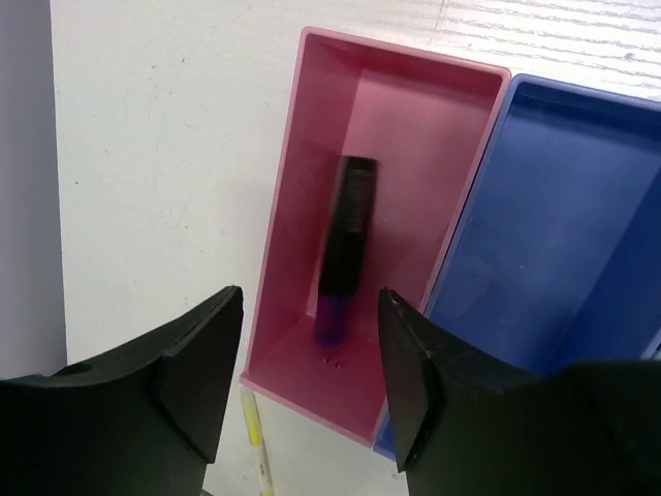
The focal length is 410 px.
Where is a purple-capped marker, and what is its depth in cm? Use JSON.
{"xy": [346, 248], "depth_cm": 22.4}
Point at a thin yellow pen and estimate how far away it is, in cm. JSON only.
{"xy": [255, 444], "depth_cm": 32.6}
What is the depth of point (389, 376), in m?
0.12
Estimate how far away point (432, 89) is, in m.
0.20
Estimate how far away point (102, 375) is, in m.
0.07
